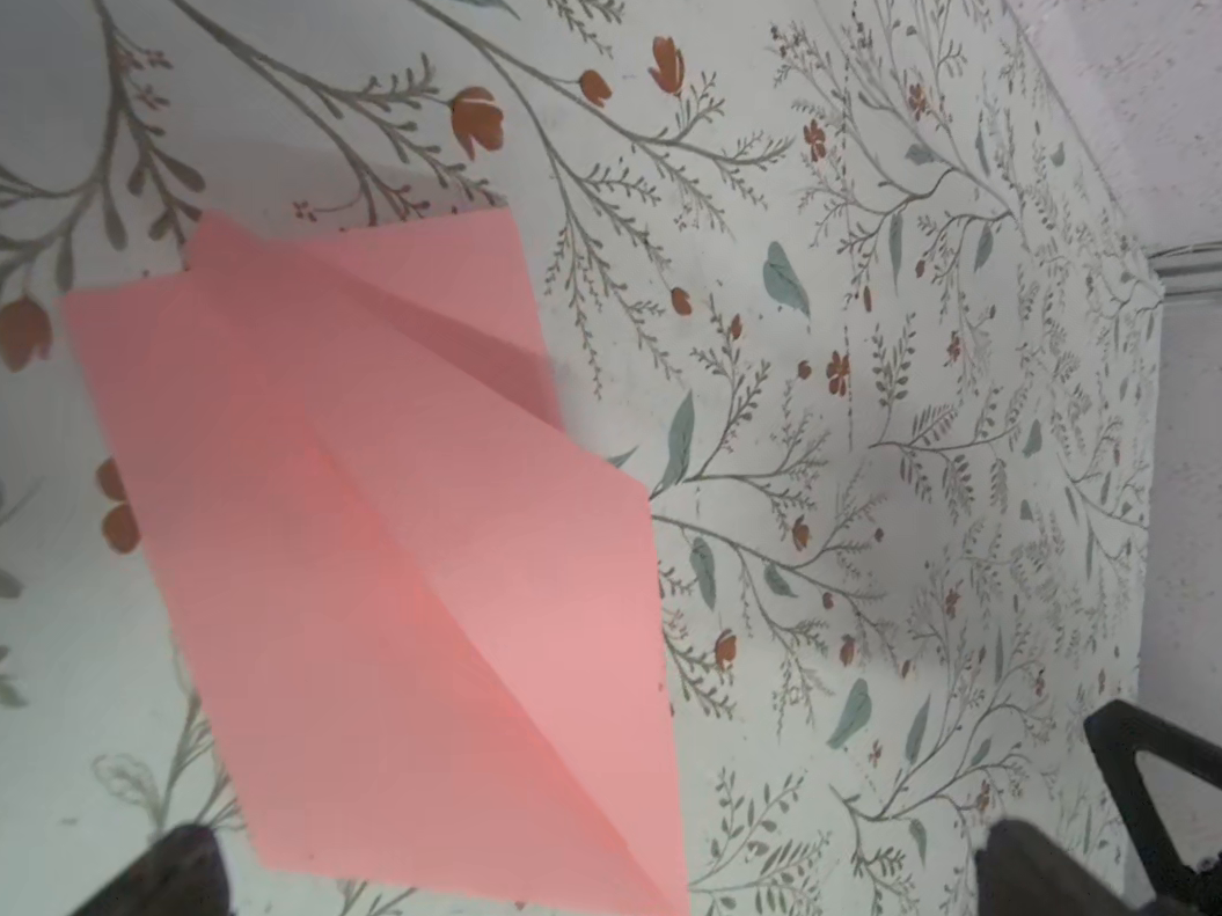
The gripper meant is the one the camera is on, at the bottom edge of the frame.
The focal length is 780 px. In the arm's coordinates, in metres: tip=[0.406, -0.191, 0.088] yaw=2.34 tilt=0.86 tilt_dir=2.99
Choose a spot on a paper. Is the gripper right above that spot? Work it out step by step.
Paper: pixel (401, 562)
Going straight down, the gripper lands at: (313, 700)
Gap right in the image ≈ 0.019 m
Gap up in the image ≈ 0.024 m
Image right, in the arm's axes = (cos(yaw), sin(yaw)) = (cos(2.34), sin(2.34)) = (-0.696, 0.718)
Image up, in the arm's axes = (-sin(yaw), cos(yaw)) = (-0.718, -0.696)
Move = gap right × image right + gap up × image up = 0.019 × (-0.696, 0.718) + 0.024 × (-0.718, -0.696) = (-0.030, -0.003) m
New position = tip + move = (0.406, -0.191) + (-0.030, -0.003) = (0.376, -0.194) m
Length of the move = √((-0.030)² + (-0.003)²) = 0.030 m
Lined up (within 0.02 m)? 0.030 ≥ 0.02, so no
